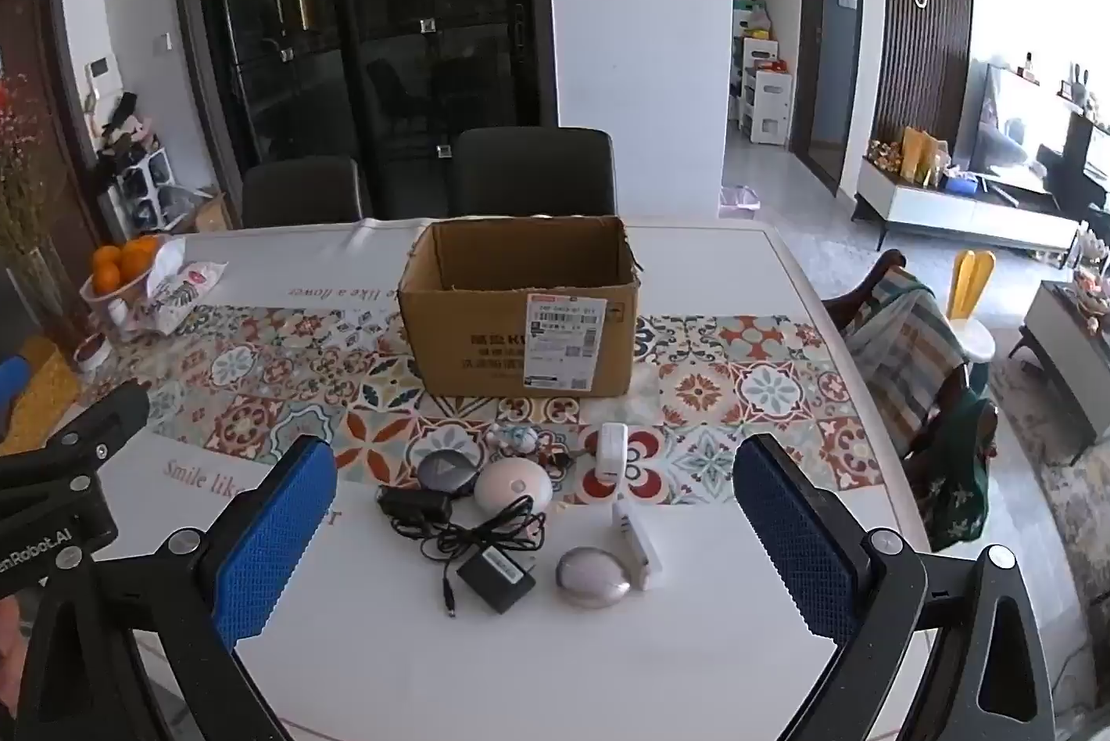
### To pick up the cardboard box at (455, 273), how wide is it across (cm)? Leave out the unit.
23.1

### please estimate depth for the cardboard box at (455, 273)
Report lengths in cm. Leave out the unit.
61.5

